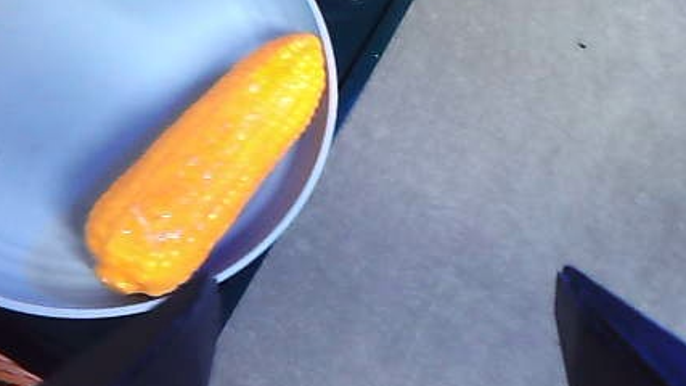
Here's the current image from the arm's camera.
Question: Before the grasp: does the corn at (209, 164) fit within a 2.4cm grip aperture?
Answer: no

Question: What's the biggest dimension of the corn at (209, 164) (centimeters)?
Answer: 13.1cm

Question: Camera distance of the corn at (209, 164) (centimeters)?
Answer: 29.9cm

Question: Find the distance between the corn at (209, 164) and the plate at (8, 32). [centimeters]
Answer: 11.4cm

